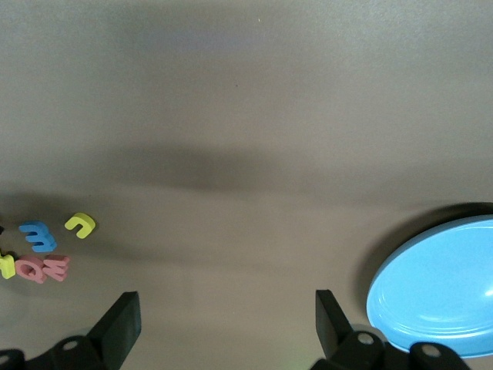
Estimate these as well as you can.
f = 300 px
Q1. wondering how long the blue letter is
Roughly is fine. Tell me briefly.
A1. The overall length of the blue letter works out to 39 millimetres.

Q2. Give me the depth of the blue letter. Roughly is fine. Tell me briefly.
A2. From where the picture was taken, the blue letter is about 307 millimetres away.

